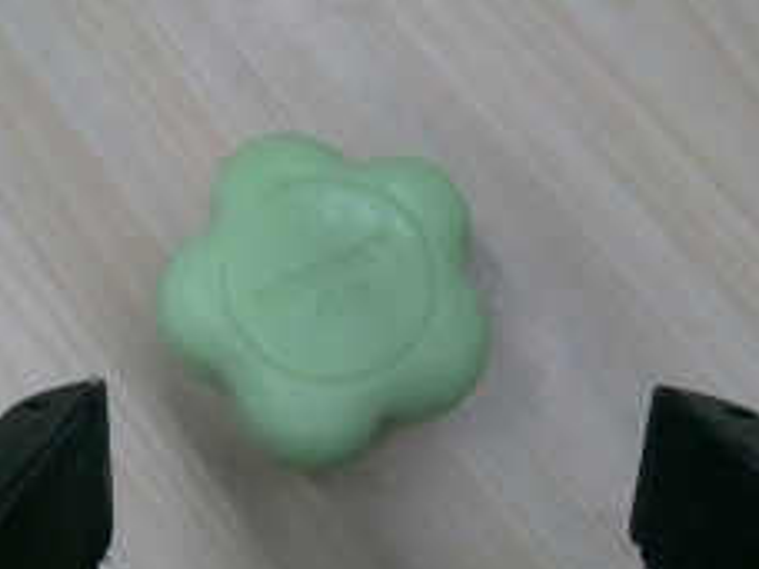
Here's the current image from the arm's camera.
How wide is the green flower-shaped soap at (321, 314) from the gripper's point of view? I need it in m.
Probably around 0.061 m.

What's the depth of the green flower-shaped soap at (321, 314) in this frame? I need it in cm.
It's about 13.1 cm away.

